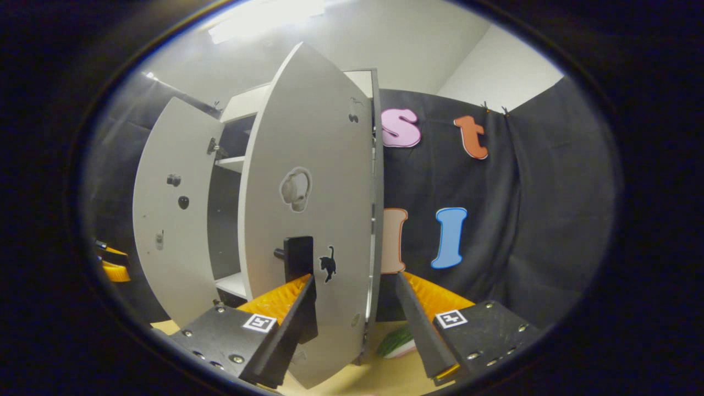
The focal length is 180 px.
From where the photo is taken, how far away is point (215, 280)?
40.4 cm

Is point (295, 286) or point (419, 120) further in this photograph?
point (419, 120)

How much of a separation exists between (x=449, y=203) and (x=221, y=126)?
37.12 inches

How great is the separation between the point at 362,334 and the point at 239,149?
2.557 ft

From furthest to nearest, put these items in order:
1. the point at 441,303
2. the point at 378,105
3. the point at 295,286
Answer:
the point at 378,105 → the point at 295,286 → the point at 441,303

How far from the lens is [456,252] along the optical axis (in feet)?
2.208

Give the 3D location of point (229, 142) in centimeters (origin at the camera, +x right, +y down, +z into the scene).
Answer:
(-43.4, -23.9, 47.4)

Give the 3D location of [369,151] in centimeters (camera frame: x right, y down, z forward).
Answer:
(3.6, -12.0, 35.4)

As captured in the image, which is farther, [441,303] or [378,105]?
[378,105]

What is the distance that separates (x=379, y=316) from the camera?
707 millimetres

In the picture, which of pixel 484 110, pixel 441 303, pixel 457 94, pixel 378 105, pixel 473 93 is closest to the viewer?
pixel 441 303

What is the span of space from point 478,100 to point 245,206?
5.456 feet

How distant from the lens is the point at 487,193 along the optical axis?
0.660 metres

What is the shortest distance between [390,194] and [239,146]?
0.643 metres

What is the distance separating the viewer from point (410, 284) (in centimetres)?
11.8

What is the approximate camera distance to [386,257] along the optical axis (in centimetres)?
70.4

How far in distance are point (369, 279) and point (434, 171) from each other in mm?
581

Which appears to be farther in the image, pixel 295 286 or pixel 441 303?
pixel 295 286

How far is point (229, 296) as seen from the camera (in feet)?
1.406

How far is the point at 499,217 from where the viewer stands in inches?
24.70

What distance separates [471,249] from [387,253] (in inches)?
16.11

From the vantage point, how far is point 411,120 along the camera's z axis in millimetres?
710

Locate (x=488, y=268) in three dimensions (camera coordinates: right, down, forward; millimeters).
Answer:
(686, 380, 638)
